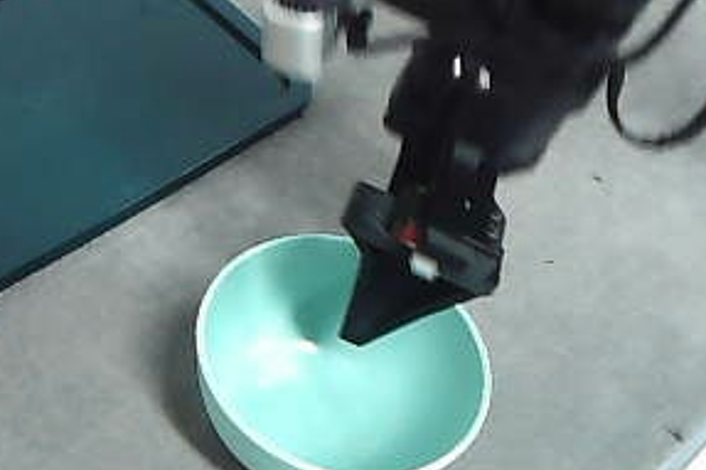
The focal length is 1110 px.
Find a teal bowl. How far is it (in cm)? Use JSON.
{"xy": [335, 419], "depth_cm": 48.4}
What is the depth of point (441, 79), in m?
0.404
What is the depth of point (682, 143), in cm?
62.9
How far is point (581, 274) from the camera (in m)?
0.567
